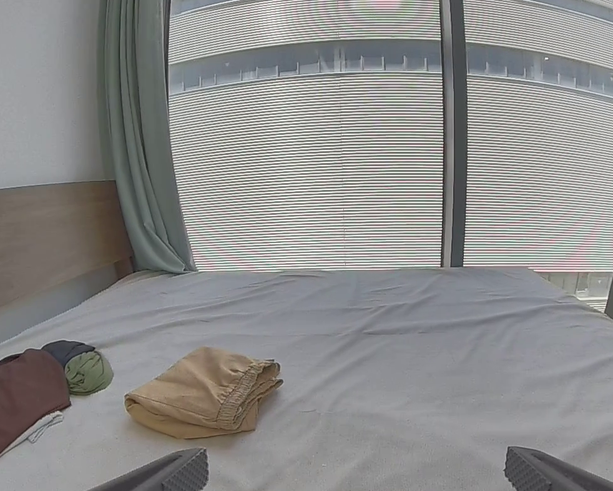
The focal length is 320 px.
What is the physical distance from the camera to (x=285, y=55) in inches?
58.58

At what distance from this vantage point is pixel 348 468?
37.4 cm

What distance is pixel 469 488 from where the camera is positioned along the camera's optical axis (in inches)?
11.90

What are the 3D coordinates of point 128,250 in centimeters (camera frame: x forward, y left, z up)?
(159.5, 91.8, -0.9)

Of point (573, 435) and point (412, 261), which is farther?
point (412, 261)

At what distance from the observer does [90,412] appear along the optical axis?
0.531 meters

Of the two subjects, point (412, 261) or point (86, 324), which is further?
point (412, 261)

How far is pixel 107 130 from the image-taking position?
146.9cm

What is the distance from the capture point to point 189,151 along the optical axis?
158.0 cm

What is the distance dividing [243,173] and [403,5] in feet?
3.756

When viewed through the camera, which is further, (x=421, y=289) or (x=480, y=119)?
(x=480, y=119)

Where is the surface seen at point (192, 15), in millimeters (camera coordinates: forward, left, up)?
(1512, 622, 1209)

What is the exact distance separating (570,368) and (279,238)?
1.322m

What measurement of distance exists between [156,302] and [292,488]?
94.3 centimetres

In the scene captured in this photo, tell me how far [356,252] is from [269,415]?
115.1 centimetres

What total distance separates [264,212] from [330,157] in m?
0.409

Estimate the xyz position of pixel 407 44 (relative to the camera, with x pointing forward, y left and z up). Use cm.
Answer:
(140.8, -45.4, 98.6)

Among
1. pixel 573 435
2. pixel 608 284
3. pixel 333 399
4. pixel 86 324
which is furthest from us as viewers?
pixel 608 284

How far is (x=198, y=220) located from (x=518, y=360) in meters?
1.493

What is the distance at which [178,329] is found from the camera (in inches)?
35.06

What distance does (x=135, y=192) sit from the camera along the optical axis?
4.888 ft

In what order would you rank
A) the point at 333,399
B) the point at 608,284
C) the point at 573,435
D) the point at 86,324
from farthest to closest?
the point at 608,284, the point at 86,324, the point at 333,399, the point at 573,435

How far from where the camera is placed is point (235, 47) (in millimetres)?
1508
